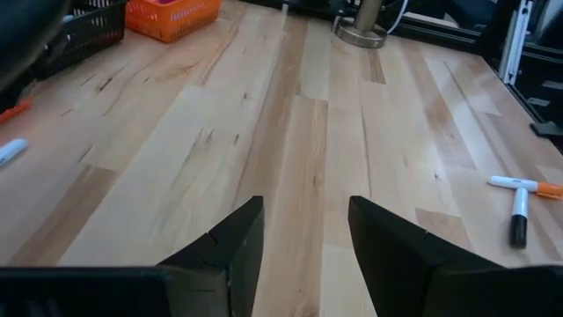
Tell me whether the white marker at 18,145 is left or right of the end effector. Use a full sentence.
To bring the tool in line with the white marker at 18,145, nudge it left.
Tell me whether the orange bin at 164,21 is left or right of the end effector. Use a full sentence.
To bring the tool in line with the orange bin at 164,21, nudge it left.
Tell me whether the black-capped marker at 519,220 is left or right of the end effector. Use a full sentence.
To bring the tool in line with the black-capped marker at 519,220, nudge it right.
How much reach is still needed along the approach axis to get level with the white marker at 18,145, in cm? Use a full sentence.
Ignoring sideways offset, the white marker at 18,145 is ahead of the fingertips along the gripper's axis by 12.6 cm.
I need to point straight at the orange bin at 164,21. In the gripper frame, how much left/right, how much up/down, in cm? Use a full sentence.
In the gripper frame, pointing the fingers straight at the orange bin at 164,21 calls for a shift of 17.0 cm left and 10.2 cm up.
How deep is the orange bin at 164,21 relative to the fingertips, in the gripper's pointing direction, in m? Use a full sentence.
For the fingertips to be even with the orange bin at 164,21, the arm must advance 0.321 m.
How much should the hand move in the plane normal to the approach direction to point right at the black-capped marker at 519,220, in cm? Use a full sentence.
The alignment correction needed for the black-capped marker at 519,220 in the tool frame is 21.1 cm right and 8.7 cm down.
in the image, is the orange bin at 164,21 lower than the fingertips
No.
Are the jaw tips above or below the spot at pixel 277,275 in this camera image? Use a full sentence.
The jaw tips appear above the spot at pixel 277,275 in the camera image.
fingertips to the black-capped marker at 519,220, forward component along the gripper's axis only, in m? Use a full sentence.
The forward offset of the black-capped marker at 519,220 from the gripper's fingertips along the tool axis is 0.134 m.
